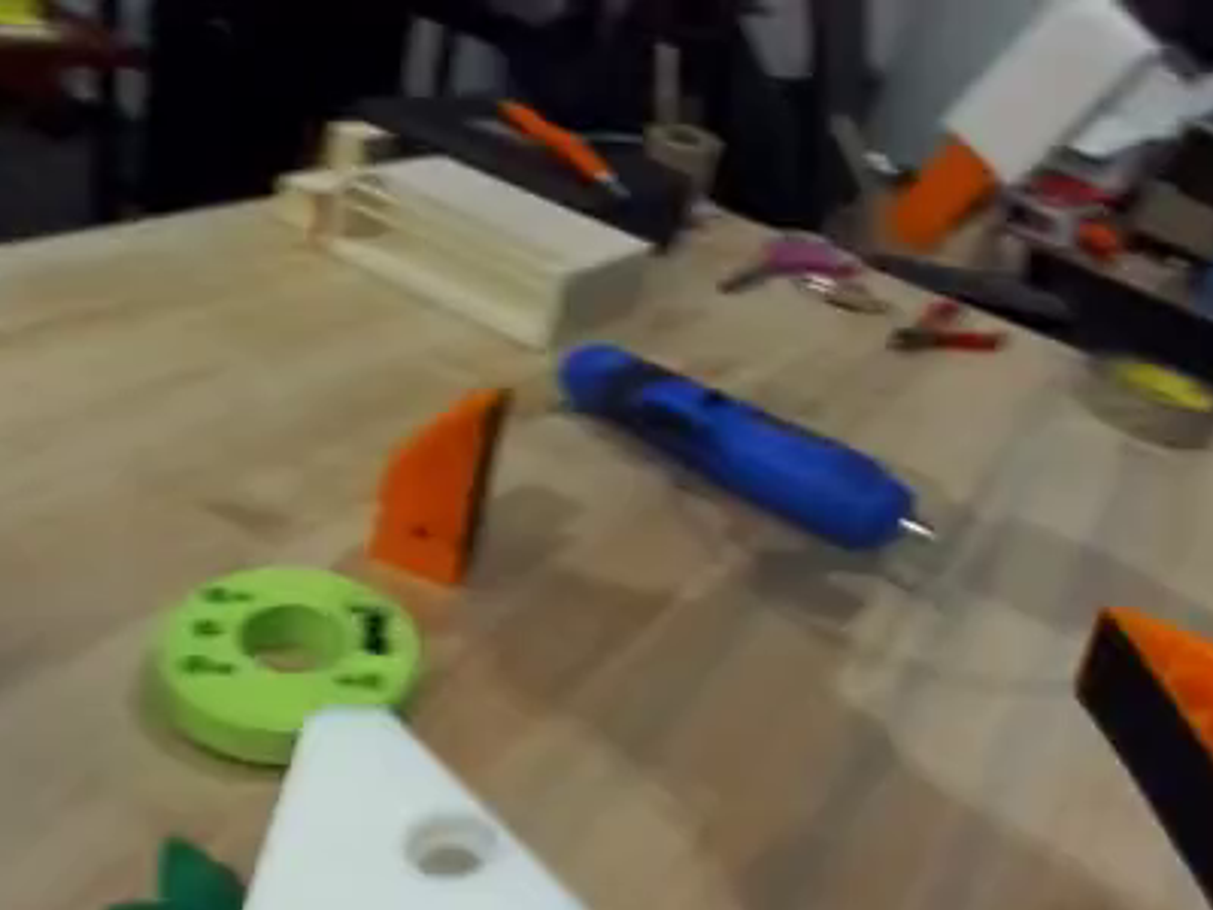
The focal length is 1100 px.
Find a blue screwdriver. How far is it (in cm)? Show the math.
Pixel: (732, 450)
Endpoints: (558, 370), (926, 533)
Span in pixels = √((926 - 558)² + (533 - 370)²) = 402 px
True span ≈ 21.4 cm
Depth = focal length × true span / span in pixels = 1100 × 21.4 / 402 = 58.6 cm
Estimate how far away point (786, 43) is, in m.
1.66
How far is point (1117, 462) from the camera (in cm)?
73.4
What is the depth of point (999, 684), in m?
0.49
